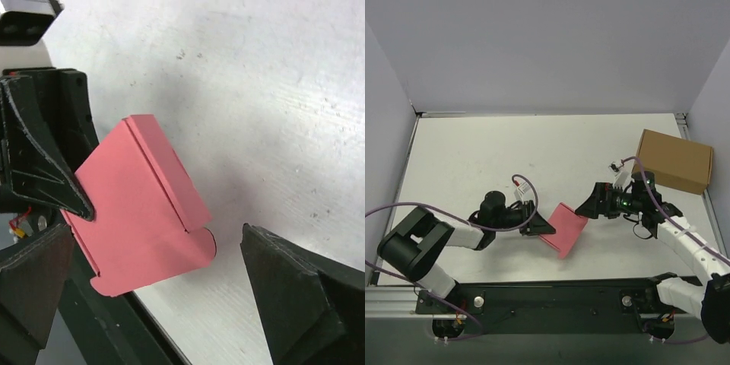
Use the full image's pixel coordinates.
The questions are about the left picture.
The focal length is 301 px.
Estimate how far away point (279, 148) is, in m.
0.245
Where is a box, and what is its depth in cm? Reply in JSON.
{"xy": [140, 209], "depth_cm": 19.6}
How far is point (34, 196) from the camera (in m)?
0.253
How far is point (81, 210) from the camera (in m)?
0.233
